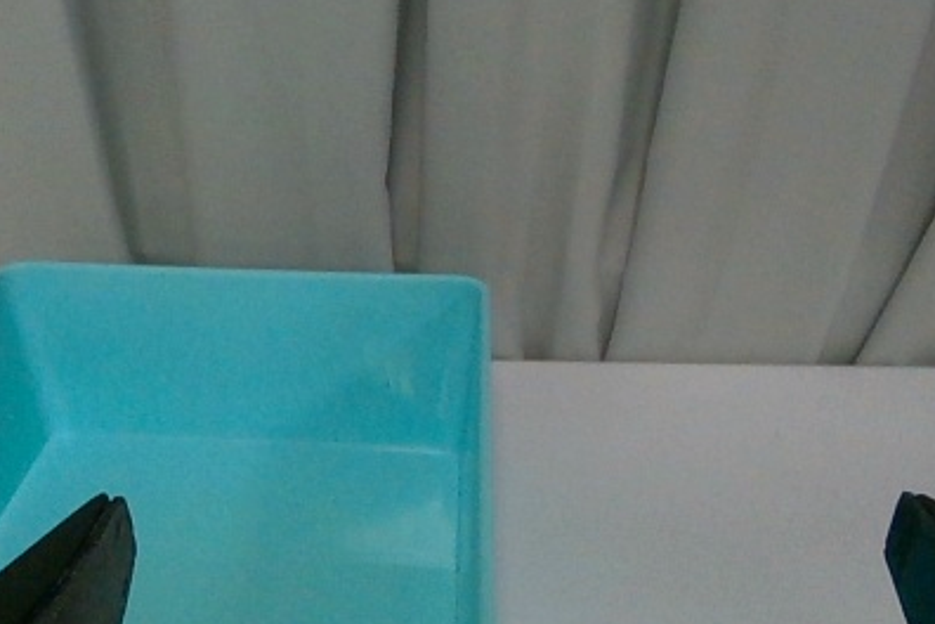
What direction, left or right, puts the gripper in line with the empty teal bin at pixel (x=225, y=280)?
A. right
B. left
B.
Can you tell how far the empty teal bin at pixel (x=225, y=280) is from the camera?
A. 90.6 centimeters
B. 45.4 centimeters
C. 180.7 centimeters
B.
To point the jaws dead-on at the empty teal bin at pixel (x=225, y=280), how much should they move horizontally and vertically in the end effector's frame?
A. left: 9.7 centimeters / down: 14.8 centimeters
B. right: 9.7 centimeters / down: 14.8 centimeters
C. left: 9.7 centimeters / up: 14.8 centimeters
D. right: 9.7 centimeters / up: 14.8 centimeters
A.
